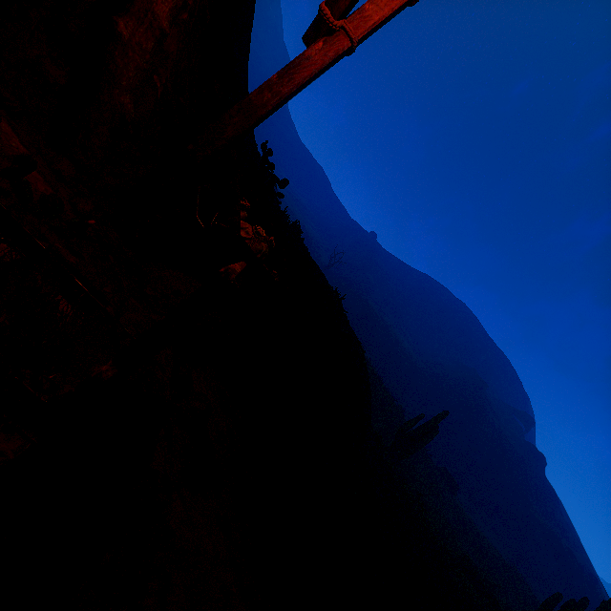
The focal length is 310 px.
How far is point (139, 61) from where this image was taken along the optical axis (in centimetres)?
289

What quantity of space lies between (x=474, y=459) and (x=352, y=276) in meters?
39.7

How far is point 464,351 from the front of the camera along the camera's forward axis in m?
74.6

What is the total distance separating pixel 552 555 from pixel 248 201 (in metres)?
51.8

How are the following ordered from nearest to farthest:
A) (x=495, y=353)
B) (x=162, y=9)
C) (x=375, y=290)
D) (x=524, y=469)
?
(x=162, y=9), (x=524, y=469), (x=375, y=290), (x=495, y=353)

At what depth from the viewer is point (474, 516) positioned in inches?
1352

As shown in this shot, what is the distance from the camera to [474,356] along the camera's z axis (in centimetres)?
7550

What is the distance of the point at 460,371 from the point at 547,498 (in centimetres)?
2243

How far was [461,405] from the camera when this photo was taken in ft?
165

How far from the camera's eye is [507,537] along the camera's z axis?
3541 cm

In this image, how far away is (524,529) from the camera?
36562mm

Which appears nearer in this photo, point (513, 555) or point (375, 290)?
point (513, 555)

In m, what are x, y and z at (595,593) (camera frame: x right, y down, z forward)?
(33.61, 33.39, 35.44)

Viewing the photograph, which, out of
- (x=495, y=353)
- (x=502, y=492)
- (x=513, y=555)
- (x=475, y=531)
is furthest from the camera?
(x=495, y=353)

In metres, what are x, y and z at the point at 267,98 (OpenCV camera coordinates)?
(-0.41, -2.27, 3.36)

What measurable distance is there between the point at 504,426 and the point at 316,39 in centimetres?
6728

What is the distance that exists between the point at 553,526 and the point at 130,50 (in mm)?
61415

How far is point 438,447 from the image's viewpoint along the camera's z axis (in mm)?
40469

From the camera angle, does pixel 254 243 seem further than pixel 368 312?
No

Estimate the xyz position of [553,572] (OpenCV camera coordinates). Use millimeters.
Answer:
(27192, 29287, 33531)

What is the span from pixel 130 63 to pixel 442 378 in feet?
201

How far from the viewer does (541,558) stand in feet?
113

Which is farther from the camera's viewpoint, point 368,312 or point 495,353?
point 495,353
